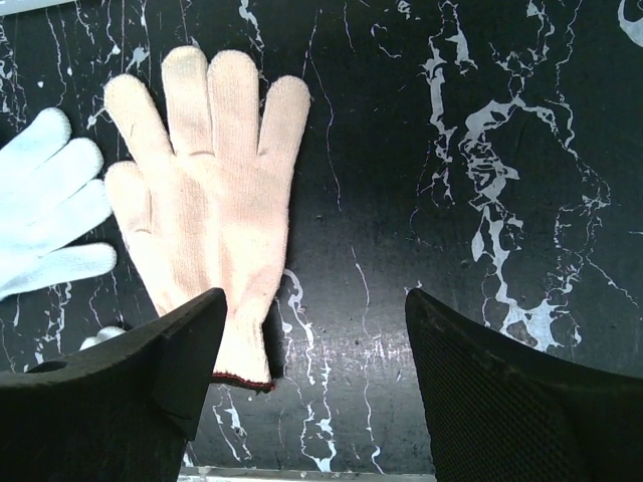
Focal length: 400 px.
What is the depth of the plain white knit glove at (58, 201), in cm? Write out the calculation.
Physical span ≈ 12.0 cm
Endpoints: (58, 109), (58, 282)
Span in the image = 282 - 109 = 173 px
Distance from the camera = focal length * physical span / span in the image = 400 * 12.0 / 173 = 27.7 cm
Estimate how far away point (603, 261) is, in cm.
20.3
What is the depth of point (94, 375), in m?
0.067
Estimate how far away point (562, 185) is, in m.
0.203
